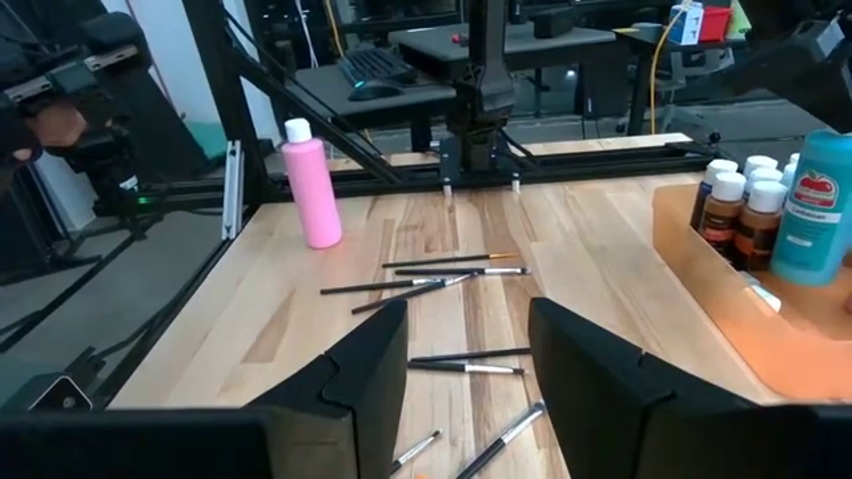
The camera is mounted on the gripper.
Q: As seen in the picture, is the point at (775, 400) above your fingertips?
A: No.
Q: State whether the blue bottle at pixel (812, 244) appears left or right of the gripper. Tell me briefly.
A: Going by the photo, right.
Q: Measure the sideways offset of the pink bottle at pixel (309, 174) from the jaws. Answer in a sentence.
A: That's 16.2 centimeters to the left.
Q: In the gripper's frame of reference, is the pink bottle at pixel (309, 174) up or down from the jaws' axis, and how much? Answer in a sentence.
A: It's 5.4 centimeters down in the gripper's frame.
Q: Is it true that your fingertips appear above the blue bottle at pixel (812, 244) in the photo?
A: No.
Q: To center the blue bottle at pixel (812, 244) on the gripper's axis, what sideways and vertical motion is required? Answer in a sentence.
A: It's 31.4 centimeters to the right and 7.8 centimeters down.
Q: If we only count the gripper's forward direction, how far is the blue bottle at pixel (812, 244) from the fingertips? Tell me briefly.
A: 24.7 centimeters in the pointing direction.
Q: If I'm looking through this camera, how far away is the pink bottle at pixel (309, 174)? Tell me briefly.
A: Roughly 51.6 centimeters.
